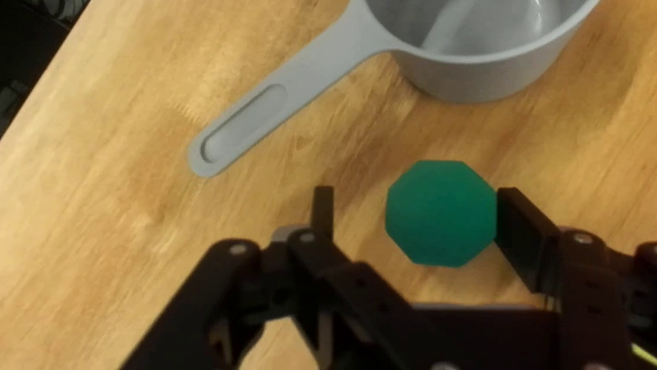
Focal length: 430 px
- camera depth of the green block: 0.143 m.
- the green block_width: 0.037 m.
